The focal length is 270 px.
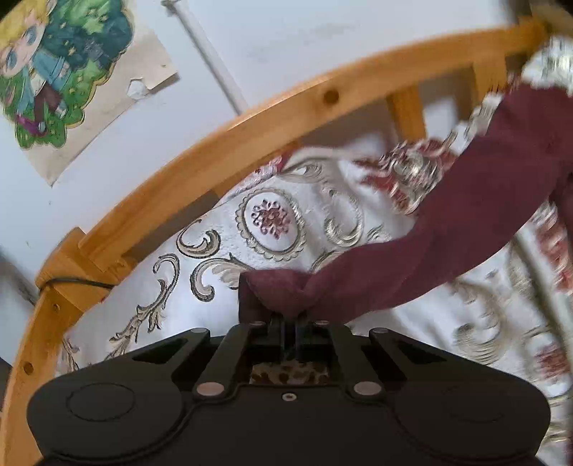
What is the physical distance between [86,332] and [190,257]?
160mm

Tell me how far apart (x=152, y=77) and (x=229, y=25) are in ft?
0.392

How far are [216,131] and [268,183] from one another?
0.098 metres

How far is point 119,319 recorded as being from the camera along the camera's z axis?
0.214 metres

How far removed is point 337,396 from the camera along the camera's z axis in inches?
2.45

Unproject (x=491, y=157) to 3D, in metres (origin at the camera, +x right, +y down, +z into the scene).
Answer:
(0.249, -0.111, 0.248)

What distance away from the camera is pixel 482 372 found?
0.192ft

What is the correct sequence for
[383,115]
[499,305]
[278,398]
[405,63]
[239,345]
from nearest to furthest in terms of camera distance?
[278,398] → [239,345] → [499,305] → [405,63] → [383,115]

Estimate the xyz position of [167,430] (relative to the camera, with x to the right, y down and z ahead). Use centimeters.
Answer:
(-2.6, 3.9, 4.4)

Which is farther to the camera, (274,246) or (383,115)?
(383,115)

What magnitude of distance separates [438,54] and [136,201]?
455mm

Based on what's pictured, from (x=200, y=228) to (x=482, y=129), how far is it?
1.324 feet

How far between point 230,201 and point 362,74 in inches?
8.67

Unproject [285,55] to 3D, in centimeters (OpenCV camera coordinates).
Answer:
(-0.6, -25.5, 28.9)

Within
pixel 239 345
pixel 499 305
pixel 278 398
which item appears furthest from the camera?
pixel 499 305

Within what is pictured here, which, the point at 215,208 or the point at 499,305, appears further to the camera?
the point at 215,208

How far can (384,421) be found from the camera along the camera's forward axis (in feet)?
0.166

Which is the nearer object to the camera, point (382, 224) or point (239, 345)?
point (239, 345)

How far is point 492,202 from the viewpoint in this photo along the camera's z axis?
0.755 feet

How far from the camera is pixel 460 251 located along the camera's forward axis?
0.763 ft

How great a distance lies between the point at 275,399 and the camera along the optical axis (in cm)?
6.1

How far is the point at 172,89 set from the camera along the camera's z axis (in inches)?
10.91

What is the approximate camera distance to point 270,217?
0.258m
